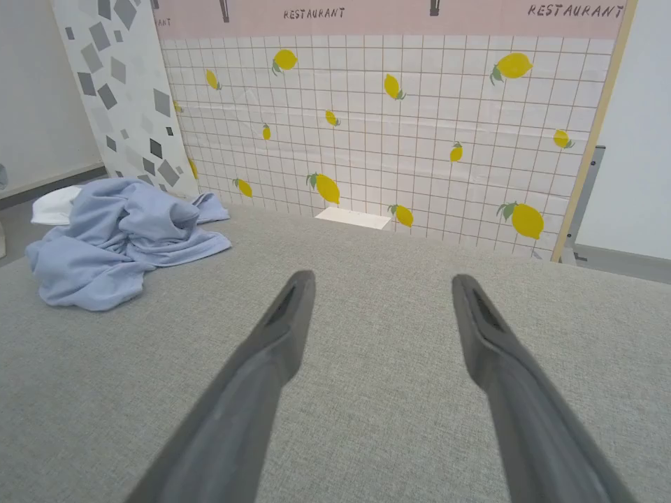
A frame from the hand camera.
[request] Please tell me the depth of the lemon-print panel at (x=384, y=119) as seen from the camera.
(1) 148 centimetres
(2) 90 centimetres
[reply] 2
[request] How far from the camera would you say the spot at (x=658, y=452) is?
(1) 10 centimetres
(2) 19 centimetres
[reply] 2
[request] I need the actual distance from the spot at (x=435, y=394) to the lemon-print panel at (x=384, y=119), not the on-screen one.
(1) 80 centimetres
(2) 17 centimetres
(3) 8 centimetres
(4) 37 centimetres
[reply] 1
[request] How far is the spot at (x=103, y=146) to the spot at (x=432, y=89)?
(1) 263 centimetres
(2) 138 centimetres
[reply] 2
[request] 19 centimetres: is the spot at (x=78, y=363) farther than that from the camera?
(1) Yes
(2) No
[reply] 1
[request] farther from camera: the spot at (x=323, y=63) or the spot at (x=289, y=233)?
(1) the spot at (x=323, y=63)
(2) the spot at (x=289, y=233)
[reply] 1
